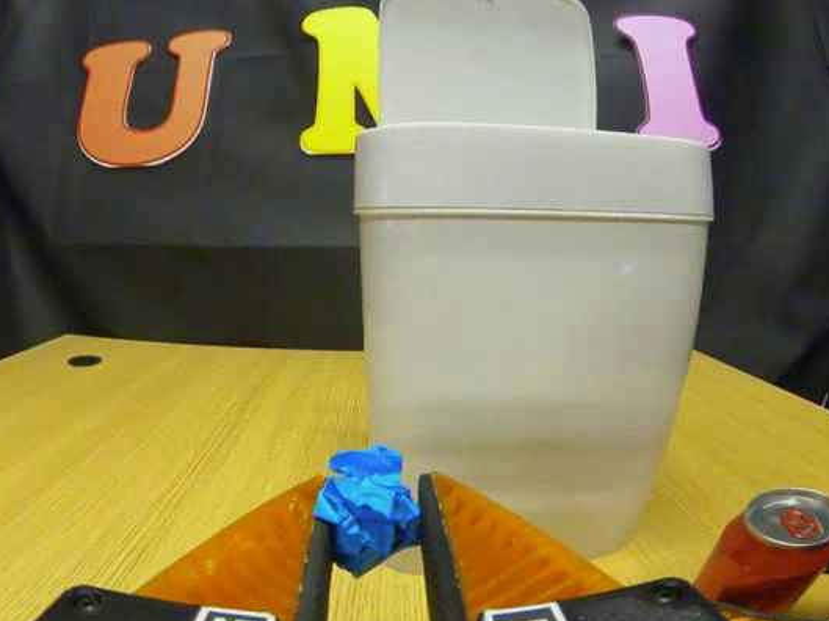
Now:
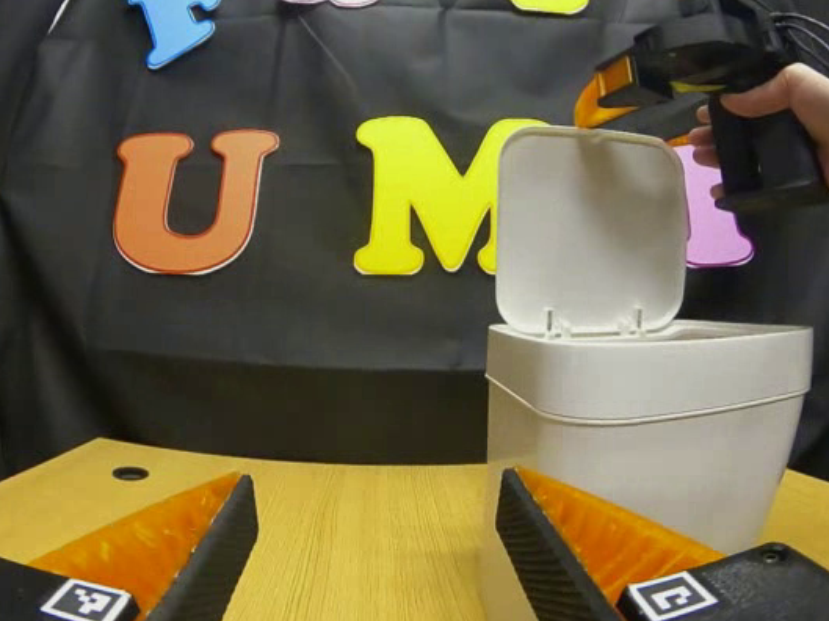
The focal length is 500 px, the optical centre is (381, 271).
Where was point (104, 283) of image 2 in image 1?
[68, 181]
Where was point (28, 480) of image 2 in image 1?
out of view
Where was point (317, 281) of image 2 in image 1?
[266, 164]
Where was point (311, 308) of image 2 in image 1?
[259, 189]
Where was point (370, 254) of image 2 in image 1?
[316, 135]
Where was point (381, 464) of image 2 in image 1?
[329, 348]
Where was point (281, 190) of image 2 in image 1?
[232, 81]
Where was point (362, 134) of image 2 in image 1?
[308, 25]
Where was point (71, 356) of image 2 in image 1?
[41, 257]
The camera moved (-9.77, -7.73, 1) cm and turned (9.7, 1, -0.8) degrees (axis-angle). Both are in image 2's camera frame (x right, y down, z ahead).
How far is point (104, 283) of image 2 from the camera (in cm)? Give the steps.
In image 1: (68, 181)
Lens distortion: too large to triangulate
Depth ≈ 75.4 cm
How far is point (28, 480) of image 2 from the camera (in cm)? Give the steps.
In image 1: out of view, so can't triangulate
Depth ≈ 48.4 cm
